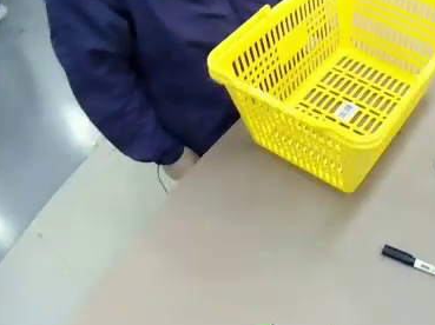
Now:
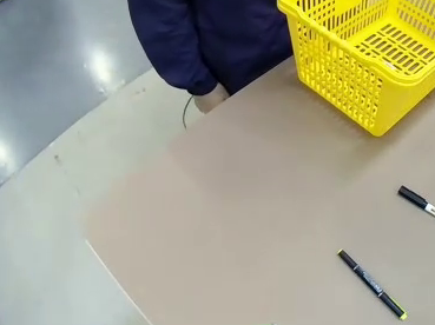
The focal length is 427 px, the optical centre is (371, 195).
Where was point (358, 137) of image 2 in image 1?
[330, 195]
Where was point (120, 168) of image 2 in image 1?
[106, 235]
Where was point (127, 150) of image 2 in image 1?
[109, 214]
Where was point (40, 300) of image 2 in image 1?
out of view
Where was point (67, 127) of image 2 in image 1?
[47, 200]
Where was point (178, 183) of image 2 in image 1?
[148, 282]
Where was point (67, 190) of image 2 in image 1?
[58, 265]
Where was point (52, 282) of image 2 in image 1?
out of view
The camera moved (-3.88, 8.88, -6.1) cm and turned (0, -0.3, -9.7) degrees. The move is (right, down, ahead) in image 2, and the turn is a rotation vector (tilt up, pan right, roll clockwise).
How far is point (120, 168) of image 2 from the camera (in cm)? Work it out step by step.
Match in image 1: (106, 235)
Lens distortion: too large to triangulate
Depth ≈ 155.6 cm
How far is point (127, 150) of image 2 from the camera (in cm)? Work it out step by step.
Match in image 1: (109, 214)
Lens distortion: too large to triangulate
Depth ≈ 160.1 cm
